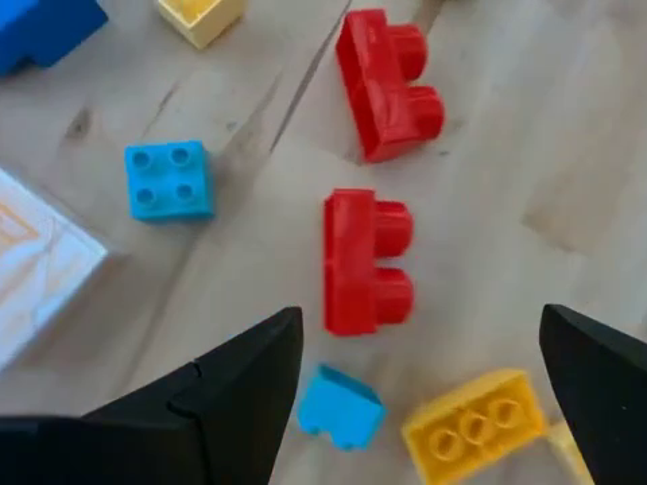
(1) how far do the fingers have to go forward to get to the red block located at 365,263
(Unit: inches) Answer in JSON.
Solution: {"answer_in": 3.1}
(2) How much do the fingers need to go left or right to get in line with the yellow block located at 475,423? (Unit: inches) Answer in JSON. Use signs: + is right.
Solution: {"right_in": 1.2}
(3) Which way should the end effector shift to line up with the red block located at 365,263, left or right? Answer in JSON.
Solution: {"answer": "left"}
